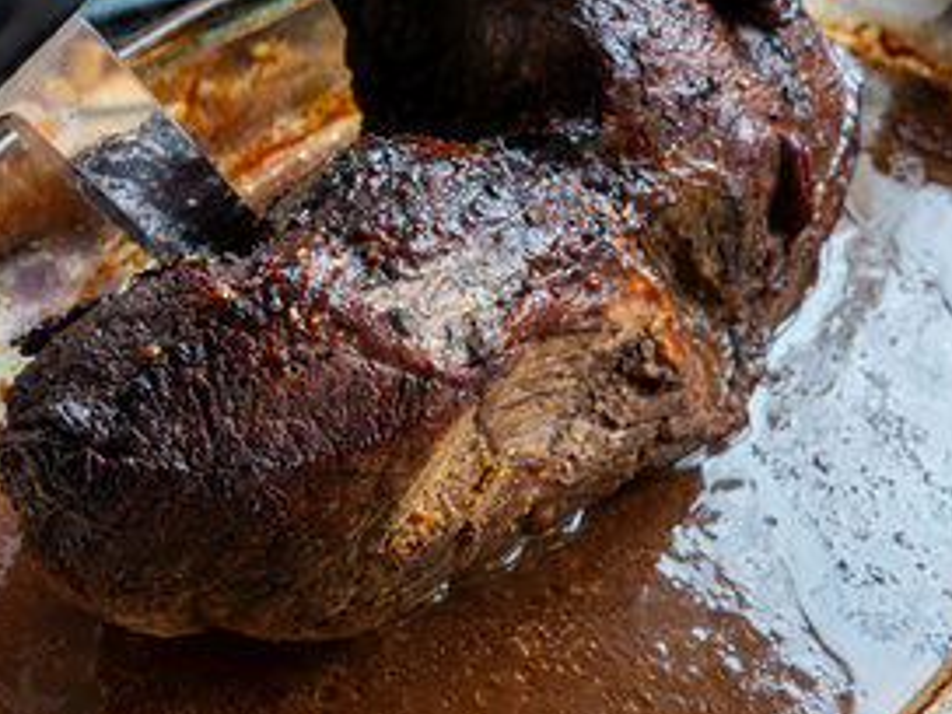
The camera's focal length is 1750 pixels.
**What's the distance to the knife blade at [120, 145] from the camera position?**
35.4 centimeters

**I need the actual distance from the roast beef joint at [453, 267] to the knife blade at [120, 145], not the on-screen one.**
7.3 centimeters

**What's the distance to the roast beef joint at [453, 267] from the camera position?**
34.2 centimeters

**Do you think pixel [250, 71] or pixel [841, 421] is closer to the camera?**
pixel [841, 421]

